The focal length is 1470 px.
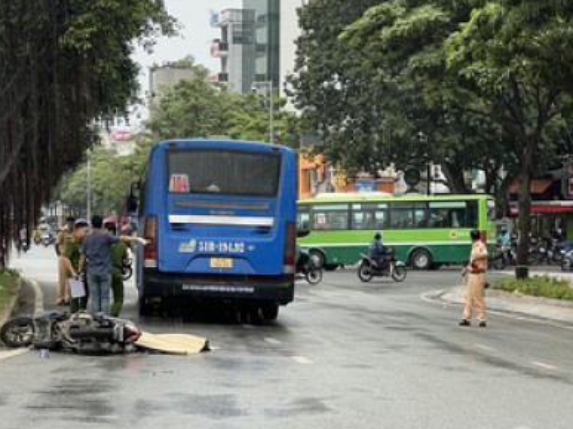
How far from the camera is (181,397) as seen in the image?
45.6ft

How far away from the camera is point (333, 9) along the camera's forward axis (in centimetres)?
6208

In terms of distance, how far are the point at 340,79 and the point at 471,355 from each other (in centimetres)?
4190

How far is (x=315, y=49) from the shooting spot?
204ft

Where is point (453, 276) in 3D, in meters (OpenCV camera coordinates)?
(5.98, 2.23, 52.76)

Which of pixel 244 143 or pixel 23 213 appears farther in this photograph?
pixel 23 213

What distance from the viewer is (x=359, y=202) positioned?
58523 mm

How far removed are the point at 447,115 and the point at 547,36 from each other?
88.3 ft

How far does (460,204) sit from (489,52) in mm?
26433

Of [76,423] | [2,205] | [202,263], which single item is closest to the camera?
[76,423]

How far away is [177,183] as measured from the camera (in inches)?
973

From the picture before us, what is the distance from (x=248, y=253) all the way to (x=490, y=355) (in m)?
6.14

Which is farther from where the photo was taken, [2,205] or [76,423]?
[2,205]

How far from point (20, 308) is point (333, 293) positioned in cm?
1305

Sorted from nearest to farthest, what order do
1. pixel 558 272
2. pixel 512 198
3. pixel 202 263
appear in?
1. pixel 202 263
2. pixel 558 272
3. pixel 512 198

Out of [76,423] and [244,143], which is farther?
[244,143]

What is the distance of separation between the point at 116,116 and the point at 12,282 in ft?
16.1

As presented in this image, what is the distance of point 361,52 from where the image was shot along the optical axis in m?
58.0

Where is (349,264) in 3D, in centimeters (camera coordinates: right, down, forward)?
(255, 204, 5962)

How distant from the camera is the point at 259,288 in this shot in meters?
24.8

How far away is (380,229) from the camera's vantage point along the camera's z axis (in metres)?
58.5

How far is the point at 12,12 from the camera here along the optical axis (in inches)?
1110

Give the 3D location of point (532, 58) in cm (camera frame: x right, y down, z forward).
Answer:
(532, -337, 3174)
